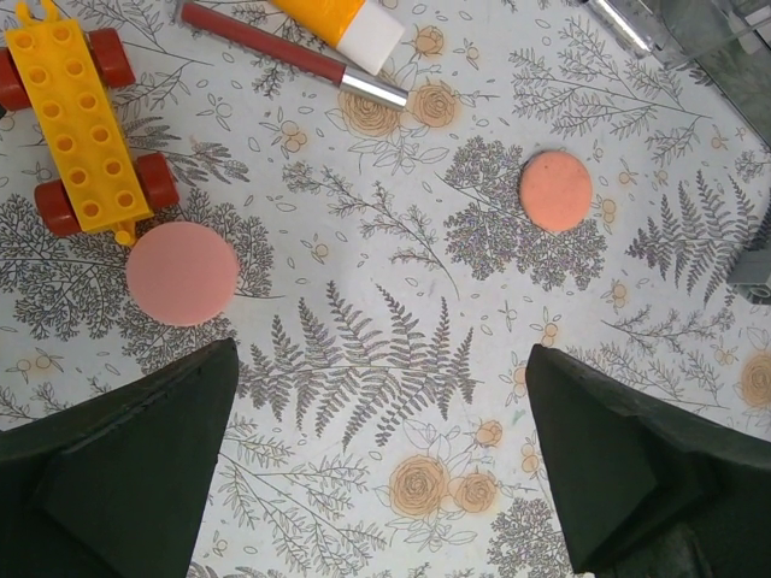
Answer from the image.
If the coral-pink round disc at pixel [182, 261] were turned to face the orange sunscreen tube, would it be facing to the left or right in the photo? right
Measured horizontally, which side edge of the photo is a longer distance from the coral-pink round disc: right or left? right
